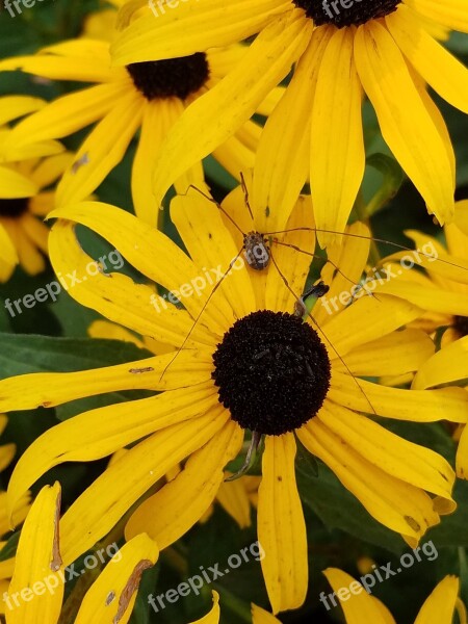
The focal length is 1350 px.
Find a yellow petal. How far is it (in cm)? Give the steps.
Position in the image: (337, 136)
Endpoints: (329, 242), (343, 28)
Span in pixels = √((343 − 329)² + (242 − 28)²) = 214 px
Physical span ≈ 2.8 cm
Distance from the camera = focal length × physical span ÷ span in pixels = 1350 × 2.8 ÷ 214 = 17.7 cm
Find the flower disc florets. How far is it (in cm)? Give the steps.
Position in the image: (271, 372)
Endpoints: (262, 310), (281, 434)
Span in pixels = √((281 − 262)² + (434 − 310)²) = 125 px
Physical span ≈ 1.7 cm
Distance from the camera = focal length × physical span ÷ span in pixels = 1350 × 1.7 ÷ 125 = 18.4 cm
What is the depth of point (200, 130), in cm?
17.9
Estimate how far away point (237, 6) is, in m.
0.180
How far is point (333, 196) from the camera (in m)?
0.175
